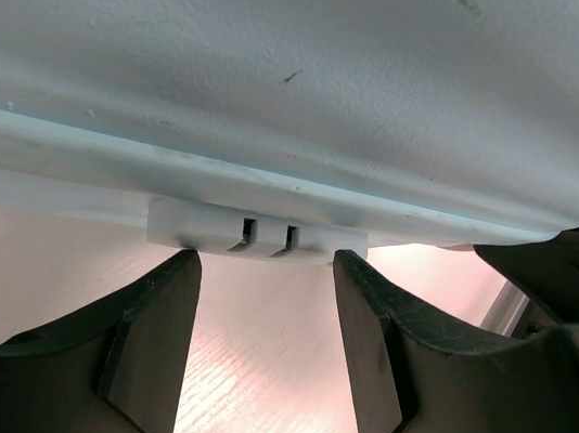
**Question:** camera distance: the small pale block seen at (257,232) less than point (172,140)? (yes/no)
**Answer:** no

